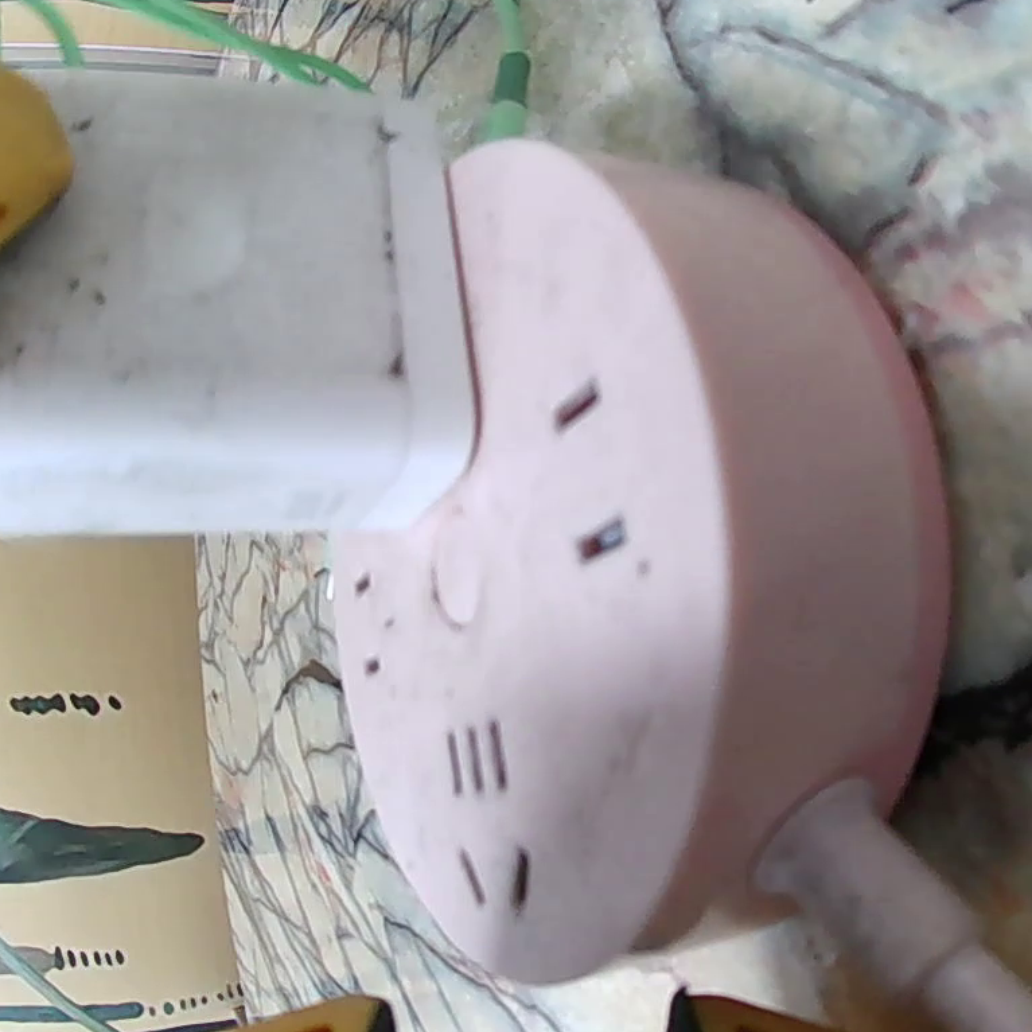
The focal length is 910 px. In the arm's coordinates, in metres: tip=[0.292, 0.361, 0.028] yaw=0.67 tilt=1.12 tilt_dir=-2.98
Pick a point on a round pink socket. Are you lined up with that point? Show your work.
Round pink socket: at (680, 520)
Spot straight below the gripper: (562, 965)
Gap right in the image ≈ 0.021 m
Gap up in the image ≈ 0.049 m
Image right, in the arm's axes = (cos(yaw), sin(yaw)) = (cos(0.67), sin(0.67)) = (0.784, 0.621)
Image up, in the arm's axes = (-sin(yaw), cos(yaw)) = (-0.621, 0.784)
Move = gap right · image right + gap up · image up = 0.021 · (0.784, 0.621) + 0.049 · (-0.621, 0.784) = (-0.014, 0.051) m
Target = tip + move = (0.292, 0.361) + (-0.014, 0.051) = (0.278, 0.412) m
Length of the move = √((-0.014)² + 0.051²) = 0.053 m
Lined up (within 0.02 m)? 0.053 ≥ 0.02, so no
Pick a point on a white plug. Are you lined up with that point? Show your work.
White plug: at (195, 316)
Spot straight below the gripper: (562, 965)
Gap right in the image ≈ -0.015 m
Gap up in the image ≈ 0.069 m
Image right, in the arm's axes = (cos(yaw), sin(yaw)) = (cos(0.67), sin(0.67)) = (0.784, 0.621)
Image up, in the arm's axes = (-sin(yaw), cos(yaw)) = (-0.621, 0.784)
Move = gap right · image right + gap up · image up = -0.015 · (0.784, 0.621) + 0.069 · (-0.621, 0.784) = (-0.055, 0.045) m
Target = tip + move = (0.292, 0.361) + (-0.055, 0.045) = (0.237, 0.406) m
Length of the move = √((-0.055)² + 0.045²) = 0.071 m
Lined up (within 0.02 m)? 0.071 ≥ 0.02, so no
